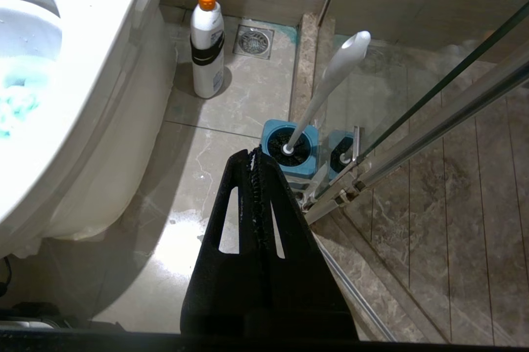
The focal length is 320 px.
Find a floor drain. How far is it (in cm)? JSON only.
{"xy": [254, 38], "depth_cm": 81.9}
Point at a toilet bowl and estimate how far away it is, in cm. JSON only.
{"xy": [39, 75], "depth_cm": 51.7}
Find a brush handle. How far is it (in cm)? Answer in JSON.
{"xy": [348, 56], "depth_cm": 31.7}
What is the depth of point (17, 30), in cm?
48.0
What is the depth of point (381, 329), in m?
0.536
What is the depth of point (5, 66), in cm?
50.1
